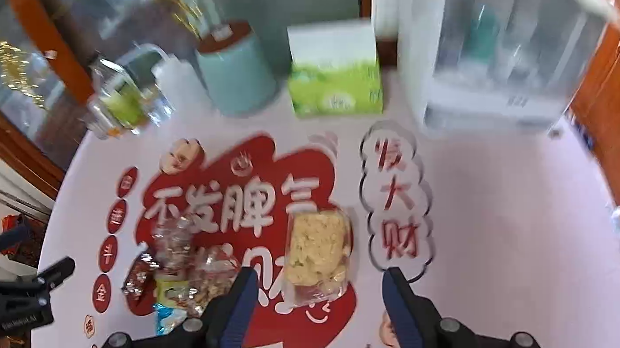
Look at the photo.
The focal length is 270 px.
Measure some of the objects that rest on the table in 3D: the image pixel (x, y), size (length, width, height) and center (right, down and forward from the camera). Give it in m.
- clear plastic snack packet: [318, 248], [0.098, 0.069, 0.030], [0.007, 0.089, 0.270] m
- clear plastic snack packet: [172, 239], [0.089, 0.063, 0.031], [-0.177, 0.087, 0.305] m

